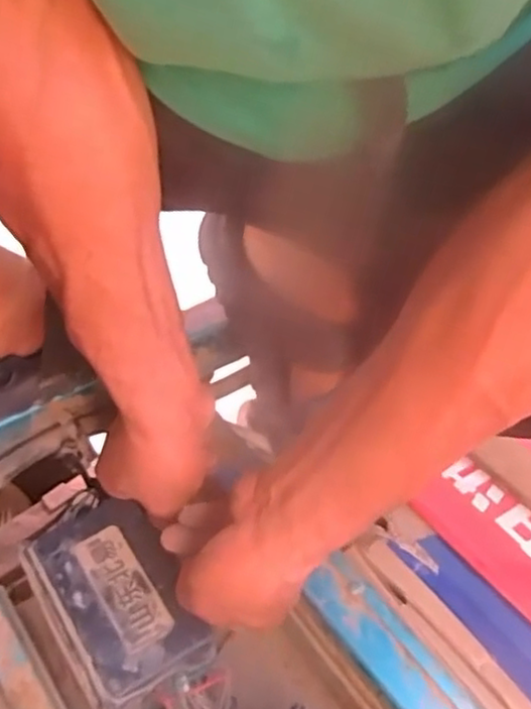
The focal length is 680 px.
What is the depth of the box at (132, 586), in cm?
45.2
